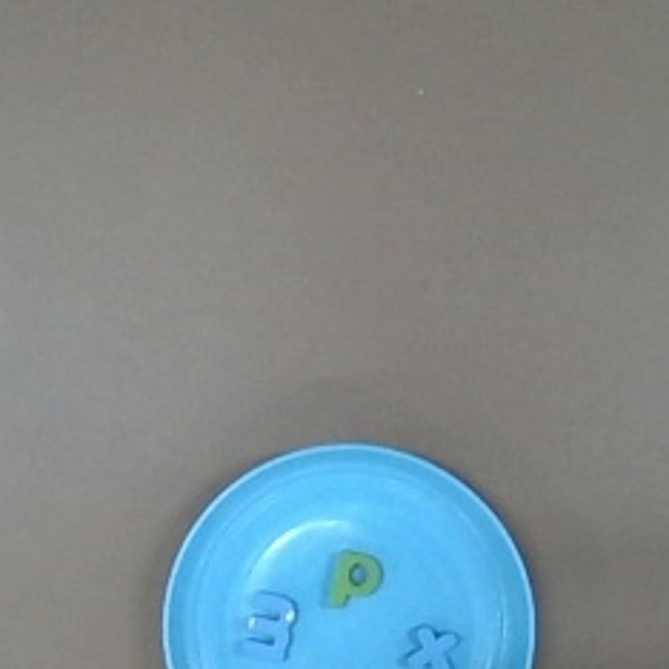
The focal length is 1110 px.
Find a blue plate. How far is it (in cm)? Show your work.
Position in the image: (350, 618)
Edge pixels: (164, 628), (533, 628)
Span in the image = 533 - 164 = 369 px
Actual span ≈ 19.9 cm
Depth = focal length · actual span / span in the image = 1110 · 19.9 / 369 = 59.9 cm
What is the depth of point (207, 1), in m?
0.616
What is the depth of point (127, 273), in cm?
62.3
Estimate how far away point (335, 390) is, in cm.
62.0
